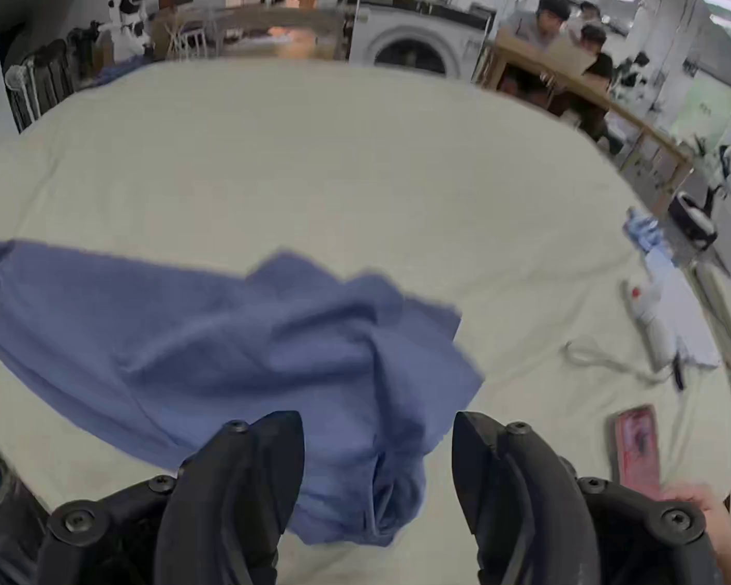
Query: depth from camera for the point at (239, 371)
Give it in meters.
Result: 0.165 m
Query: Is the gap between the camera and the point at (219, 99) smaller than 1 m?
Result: yes
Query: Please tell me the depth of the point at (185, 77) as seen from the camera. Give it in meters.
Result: 0.571 m
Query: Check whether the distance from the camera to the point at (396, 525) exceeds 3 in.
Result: yes
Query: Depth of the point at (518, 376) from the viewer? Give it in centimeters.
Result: 21.1 cm
